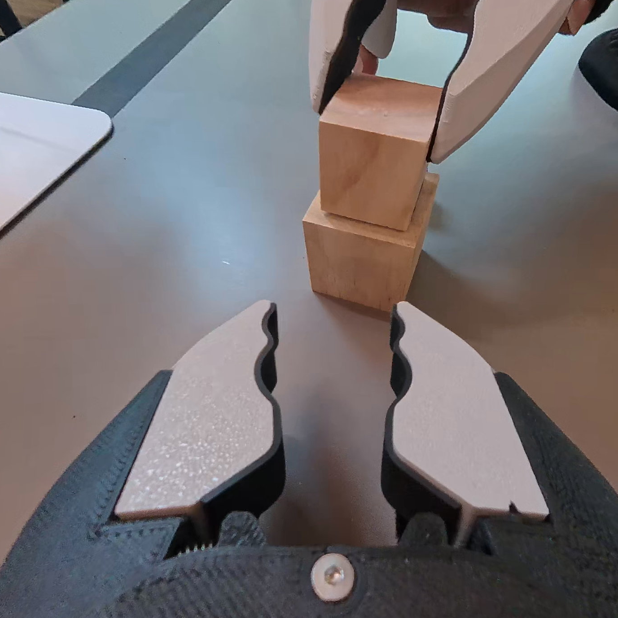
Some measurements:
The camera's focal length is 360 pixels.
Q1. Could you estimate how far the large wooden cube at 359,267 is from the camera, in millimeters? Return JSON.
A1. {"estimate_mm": 171}

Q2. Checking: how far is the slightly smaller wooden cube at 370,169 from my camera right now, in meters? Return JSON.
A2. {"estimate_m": 0.134}

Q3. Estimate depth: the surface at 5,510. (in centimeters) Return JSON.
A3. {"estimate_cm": 15.3}

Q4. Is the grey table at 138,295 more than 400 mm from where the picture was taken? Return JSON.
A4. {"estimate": false}

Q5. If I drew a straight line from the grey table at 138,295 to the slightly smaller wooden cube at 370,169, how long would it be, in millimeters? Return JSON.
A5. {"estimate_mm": 148}

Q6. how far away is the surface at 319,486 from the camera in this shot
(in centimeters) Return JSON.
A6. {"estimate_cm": 14.6}

